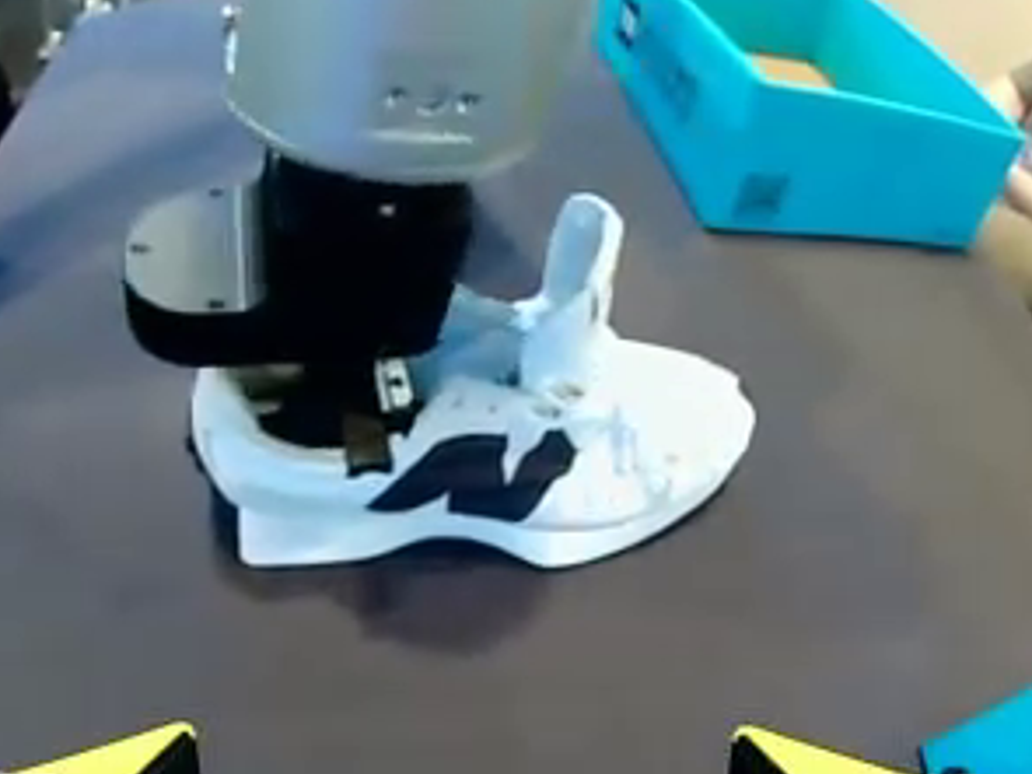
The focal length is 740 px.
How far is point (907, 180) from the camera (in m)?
0.501
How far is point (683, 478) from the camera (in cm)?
37.3
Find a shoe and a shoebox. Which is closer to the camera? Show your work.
Shoe: pixel (561, 443), depth ≈ 34.0 cm
Shoebox: pixel (802, 110), depth ≈ 44.4 cm
Comparison: 34.0 < 44.4
Closer: shoe
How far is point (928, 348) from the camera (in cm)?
49.3
